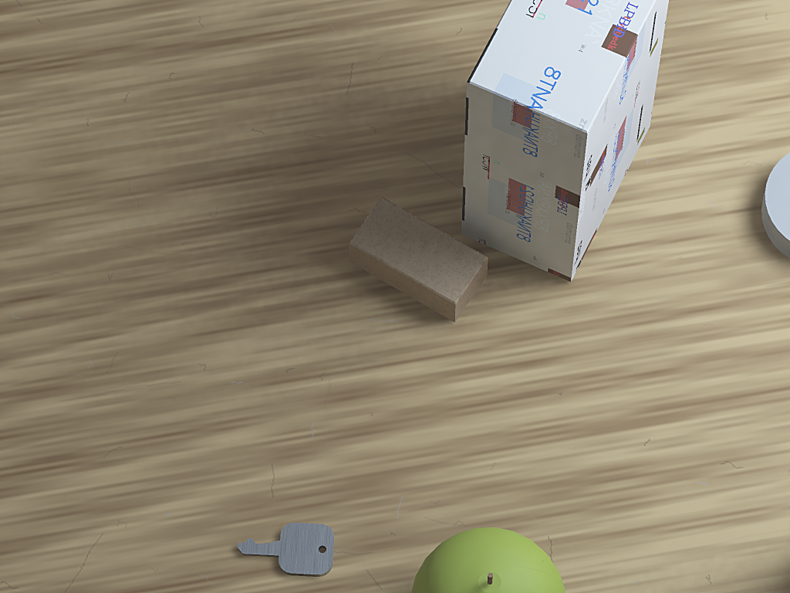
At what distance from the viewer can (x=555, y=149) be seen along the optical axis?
1550 millimetres

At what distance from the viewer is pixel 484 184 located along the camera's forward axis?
1.622 meters

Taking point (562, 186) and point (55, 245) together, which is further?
point (55, 245)

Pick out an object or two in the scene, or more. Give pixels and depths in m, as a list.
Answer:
- key (298, 549): 1.614 m

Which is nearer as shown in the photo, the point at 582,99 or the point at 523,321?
the point at 582,99

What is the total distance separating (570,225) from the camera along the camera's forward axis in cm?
161.7

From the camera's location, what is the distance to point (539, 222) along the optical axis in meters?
1.631

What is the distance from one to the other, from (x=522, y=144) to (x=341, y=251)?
162 millimetres

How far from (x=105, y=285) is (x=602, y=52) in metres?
0.311

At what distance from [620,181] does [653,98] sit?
4.8 cm

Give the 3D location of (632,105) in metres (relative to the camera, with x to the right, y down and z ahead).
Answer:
(0.121, -0.097, 1.620)

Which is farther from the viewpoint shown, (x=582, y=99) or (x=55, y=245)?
(x=55, y=245)

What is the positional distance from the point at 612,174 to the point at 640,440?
139mm

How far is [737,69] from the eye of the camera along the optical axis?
1729 mm

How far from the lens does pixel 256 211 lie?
169.5 cm

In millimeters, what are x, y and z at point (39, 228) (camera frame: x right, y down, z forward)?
(-189, -36, 1692)

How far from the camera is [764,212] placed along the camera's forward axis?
1683 millimetres

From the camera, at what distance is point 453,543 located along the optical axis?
1.556m
